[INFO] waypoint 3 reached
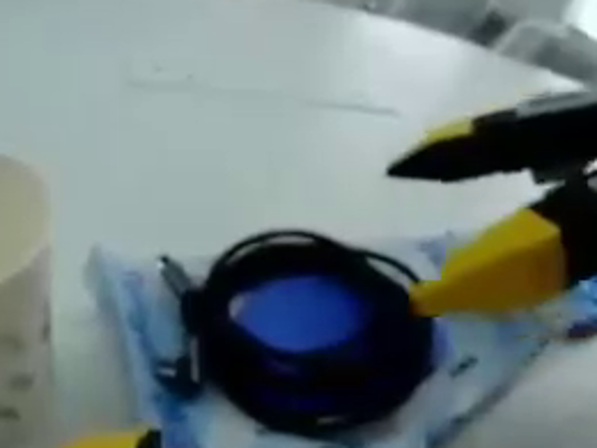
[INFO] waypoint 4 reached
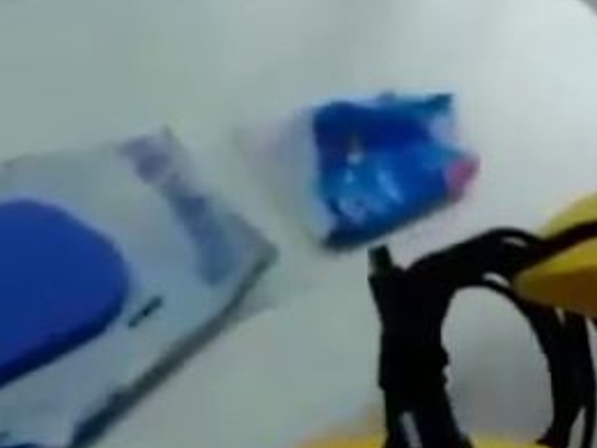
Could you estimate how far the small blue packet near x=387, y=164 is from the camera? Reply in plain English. The small blue packet near x=387, y=164 appears at a camera distance of 27.3 cm.
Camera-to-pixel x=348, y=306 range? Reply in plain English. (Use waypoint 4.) The distance from the camera to pixel x=348, y=306 is 21.8 cm.
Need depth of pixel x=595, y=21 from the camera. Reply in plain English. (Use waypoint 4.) Pixel x=595, y=21 has a depth from the camera of 117.7 cm.
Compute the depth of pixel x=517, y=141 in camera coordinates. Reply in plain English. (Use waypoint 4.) Seen from the camera, pixel x=517, y=141 lies at a depth of 39.1 cm.
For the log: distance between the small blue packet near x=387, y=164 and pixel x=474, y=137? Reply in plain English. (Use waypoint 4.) The distance separating the small blue packet near x=387, y=164 and pixel x=474, y=137 is roughly 13.6 cm.
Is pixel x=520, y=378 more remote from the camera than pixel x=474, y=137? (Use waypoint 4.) No.
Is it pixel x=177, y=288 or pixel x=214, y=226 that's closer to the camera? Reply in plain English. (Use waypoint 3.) For pixel x=177, y=288 versus pixel x=214, y=226, closer to the camera is pixel x=177, y=288.
